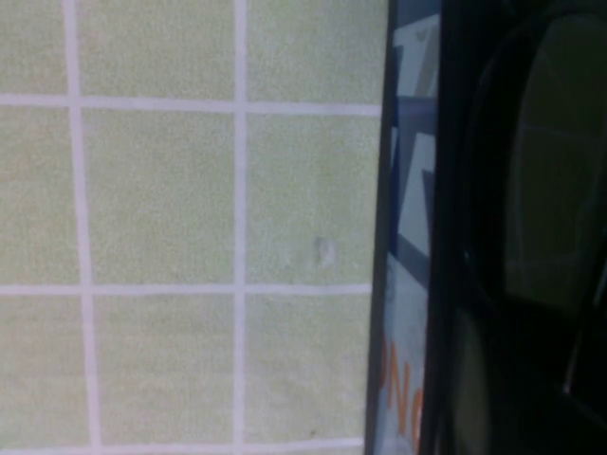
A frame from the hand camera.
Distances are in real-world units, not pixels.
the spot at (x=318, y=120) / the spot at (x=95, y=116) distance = 5.4 centimetres
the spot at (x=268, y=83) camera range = 14.1 centimetres
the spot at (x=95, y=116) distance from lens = 13.9 centimetres
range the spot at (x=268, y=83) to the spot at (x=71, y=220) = 5.9 centimetres
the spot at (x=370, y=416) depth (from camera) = 16.4 centimetres
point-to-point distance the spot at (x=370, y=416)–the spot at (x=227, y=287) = 5.6 centimetres
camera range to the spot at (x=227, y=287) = 15.2 centimetres
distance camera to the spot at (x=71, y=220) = 14.4 centimetres
